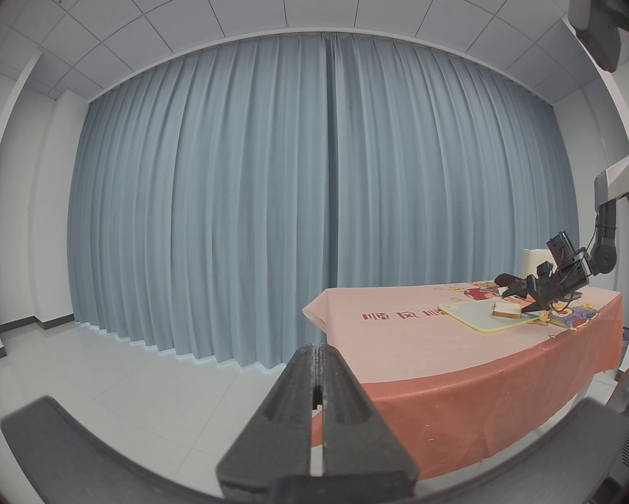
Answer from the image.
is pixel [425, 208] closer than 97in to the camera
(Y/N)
Y
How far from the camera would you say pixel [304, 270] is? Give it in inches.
Roughly 49.5in
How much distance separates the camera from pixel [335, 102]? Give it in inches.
Roughly 47.5in
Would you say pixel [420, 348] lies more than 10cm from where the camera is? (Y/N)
Y
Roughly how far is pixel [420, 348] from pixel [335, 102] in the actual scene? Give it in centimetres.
Roughly 154.0cm
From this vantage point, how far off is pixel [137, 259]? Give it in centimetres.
Roughly 126.3cm
